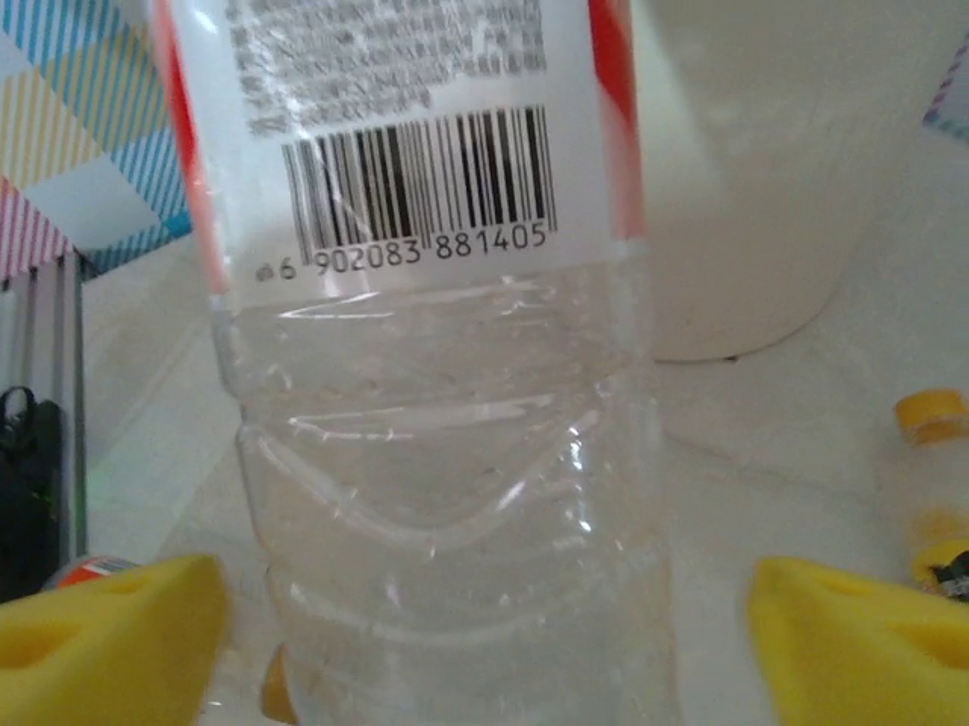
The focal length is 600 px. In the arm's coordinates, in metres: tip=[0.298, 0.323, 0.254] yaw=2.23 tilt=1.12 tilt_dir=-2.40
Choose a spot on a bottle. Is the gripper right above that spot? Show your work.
Bottle: pixel (927, 487)
Going straight down, the gripper lands: below the picture
Error right in the picture: about 0.198 m
Error up in the picture: about 0.111 m
Picture right, in the arm's axes = (cos(yaw), sin(yaw)) = (cos(2.23), sin(2.23)) = (-0.612, 0.790)
Picture up, in the arm's axes = (-sin(yaw), cos(yaw)) = (-0.790, -0.612)
Move = error right * picture right + error up * picture up = 0.198 * (-0.612, 0.790) + 0.111 * (-0.790, -0.612) = (-0.209, 0.088) m
Goal = tip + move = (0.298, 0.323) + (-0.209, 0.088) = (0.089, 0.411) m
Distance to move = sqrt((-0.209)^2 + 0.088^2) = 0.227 m
Lined up (within 0.02 m)? 0.227 >= 0.02, so no
